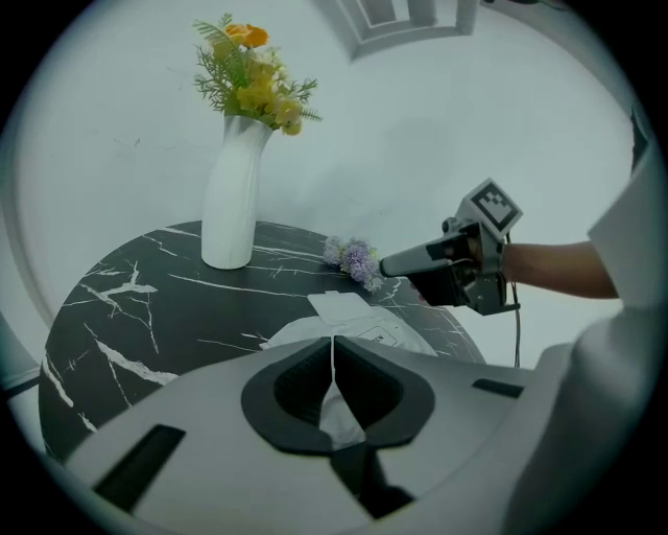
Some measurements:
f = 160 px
Query: farther from camera: the point at <453, 162> or the point at <243, 141>?
Result: point at <453, 162>
Query: How far is the point at <440, 254> from where the picture was taken? Answer in inches. Round it. Digits only.
Result: 7
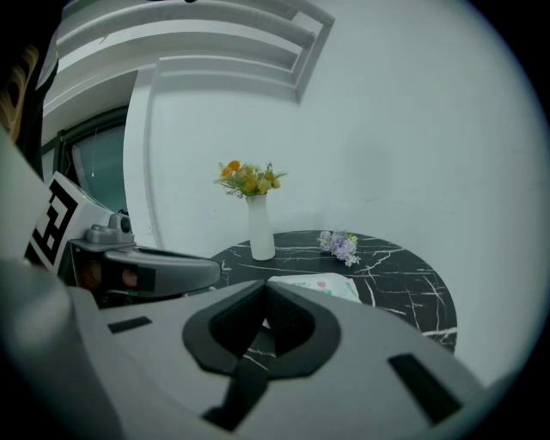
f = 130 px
Query: farther from camera: the pack near <326, 285> or the point at <223, 227>?
Result: point at <223, 227>
Query: How far is the point at <160, 271> from where the picture was taken? Answer in inches. Round it. Digits only.
Result: 3
